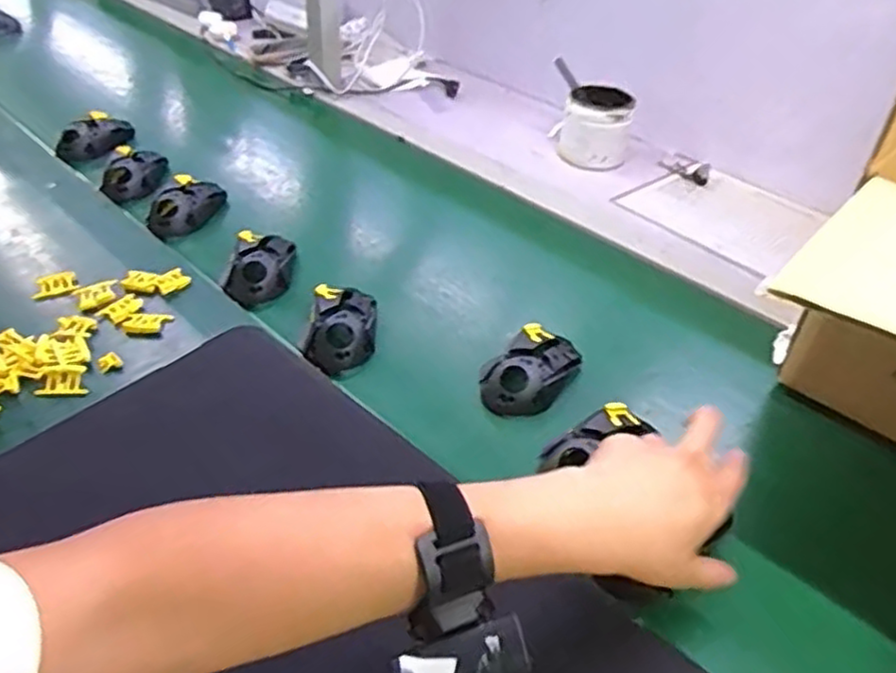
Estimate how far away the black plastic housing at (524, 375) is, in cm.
66.9
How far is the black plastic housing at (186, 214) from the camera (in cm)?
87.4
